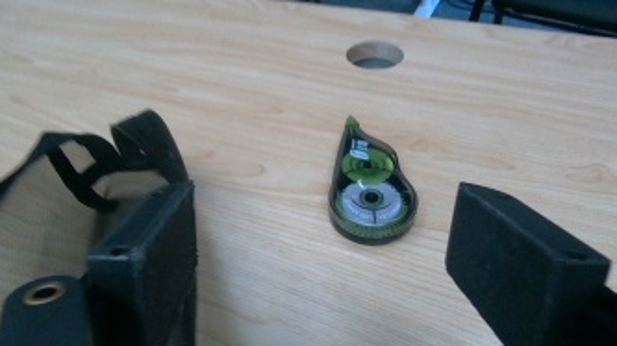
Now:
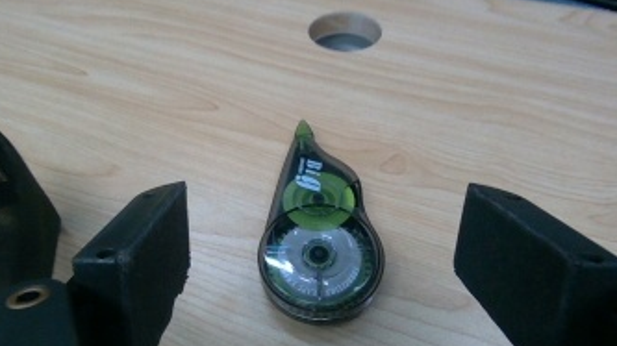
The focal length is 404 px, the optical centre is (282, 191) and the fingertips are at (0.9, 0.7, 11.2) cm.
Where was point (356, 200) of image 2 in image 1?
[394, 165]
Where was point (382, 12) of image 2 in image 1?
[402, 40]
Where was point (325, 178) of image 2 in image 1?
[370, 151]
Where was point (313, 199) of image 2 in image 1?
[363, 164]
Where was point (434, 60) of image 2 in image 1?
[446, 73]
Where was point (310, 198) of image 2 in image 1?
[361, 164]
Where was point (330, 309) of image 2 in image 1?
[382, 230]
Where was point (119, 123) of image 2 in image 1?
[209, 123]
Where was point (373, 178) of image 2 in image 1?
[404, 155]
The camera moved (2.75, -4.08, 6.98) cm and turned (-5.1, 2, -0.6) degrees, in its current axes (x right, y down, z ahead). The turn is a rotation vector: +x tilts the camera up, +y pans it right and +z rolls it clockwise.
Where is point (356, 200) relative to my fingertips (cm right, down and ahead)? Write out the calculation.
Match in image 1: (394, 165)
Lens distortion: small
With the camera's turn undone = (394, 165) rotated by (5.1, -2, 0.6) degrees = (380, 130)
Disparity in y = 130 - 200 = -70 px
Pixels from centre = 130 - 191 = -61 px
Depth = (focal length · move down - pixels from centre · move ahead) / disparity = (404 · (-4.08) - (-61) · 6.98) / (-70) = (-1648.32 - (-425.78)) / (-70) = -1222.54 / (-70) = 17.5 cm
Right of the camera = (x - centre x) · depth / focal length = (356 - 282) · 17.5 / 404 = 3.2 cm
Down from the camera = (y - centre y) · depth / focal length = (200 - 191) · 17.5 / 404 = 0.4 cm
Offset = (right, down, depth) - fingertips = (3.2, 0.4, 17.5) - (0.9, 0.7, 11.2) = (2.3, -0.3, 6.3) cm
Is that point where the fingertips would close? no
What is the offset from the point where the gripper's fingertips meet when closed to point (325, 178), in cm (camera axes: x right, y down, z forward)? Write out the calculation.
Match in image 1: (370, 151)
Lens distortion: small
With the camera's turn undone = (370, 151) rotated by (5.1, -2, 0.6) degrees = (357, 116)
Disparity in y = 116 - 178 = -62 px
Pixels from centre = 116 - 191 = -75 px
Depth = (focal length · move down - pixels from centre · move ahead) / disparity = (404 · (-4.08) - (-75) · 6.98) / (-62) = (-1648.32 - (-523.5)) / (-62) = -1124.82 / (-62) = 18.1 cm
Right of the camera = (x - centre x) · depth / focal length = (325 - 282) · 18.1 / 404 = 1.9 cm
Down from the camera = (y - centre y) · depth / focal length = (178 - 191) · 18.1 / 404 = -0.6 cm
Offset = (right, down, depth) - fingertips = (1.9, -0.6, 18.1) - (0.9, 0.7, 11.2) = (1.0, -1.3, 6.9) cm
Is that point where the fingertips would close? no
